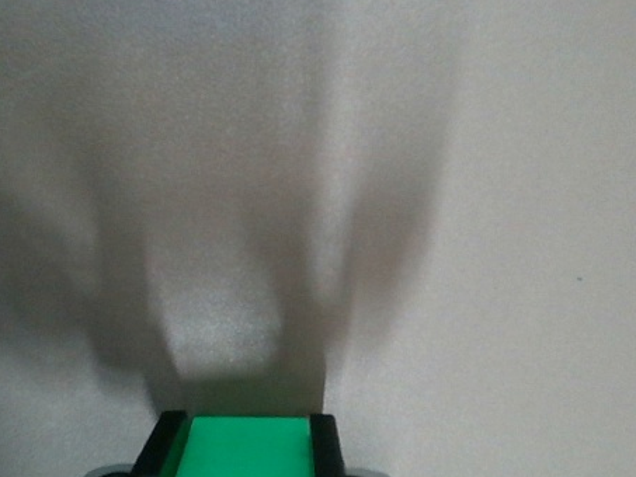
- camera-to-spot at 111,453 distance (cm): 16.0
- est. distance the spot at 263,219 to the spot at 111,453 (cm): 8.8
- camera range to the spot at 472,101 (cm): 14.2
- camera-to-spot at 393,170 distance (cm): 14.5
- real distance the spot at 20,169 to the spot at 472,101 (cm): 11.5
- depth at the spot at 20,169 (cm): 13.1
